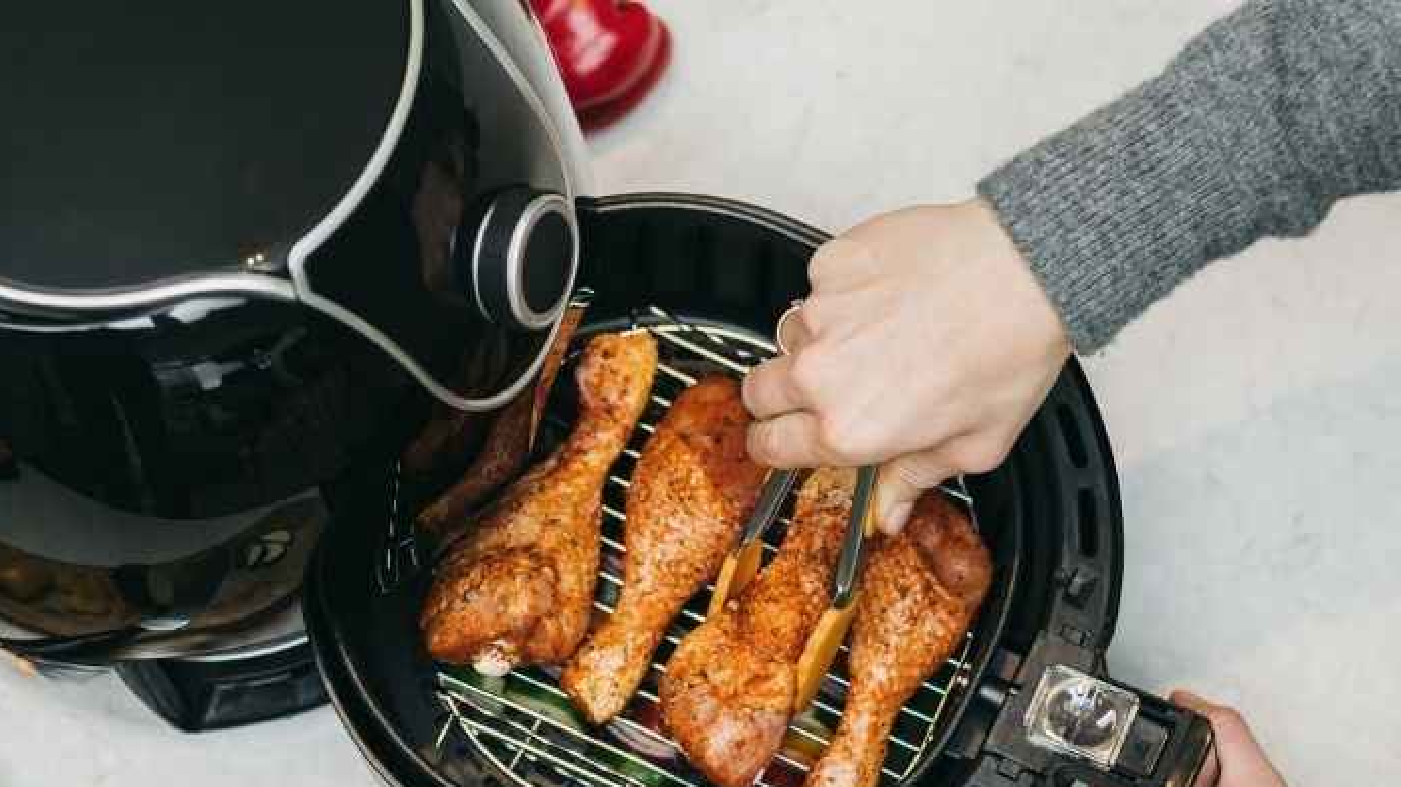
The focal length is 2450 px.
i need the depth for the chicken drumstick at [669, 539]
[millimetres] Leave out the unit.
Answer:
875
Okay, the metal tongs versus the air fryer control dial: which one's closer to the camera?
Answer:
air fryer control dial
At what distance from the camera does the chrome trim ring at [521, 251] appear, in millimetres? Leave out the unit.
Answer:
710
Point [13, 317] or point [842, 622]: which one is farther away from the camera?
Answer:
point [842, 622]
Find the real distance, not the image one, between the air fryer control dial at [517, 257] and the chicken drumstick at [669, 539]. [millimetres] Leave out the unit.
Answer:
190
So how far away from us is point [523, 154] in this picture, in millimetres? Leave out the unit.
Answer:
731
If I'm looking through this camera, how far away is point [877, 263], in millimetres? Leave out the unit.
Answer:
775
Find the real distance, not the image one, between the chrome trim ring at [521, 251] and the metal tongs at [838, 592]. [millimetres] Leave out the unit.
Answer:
203
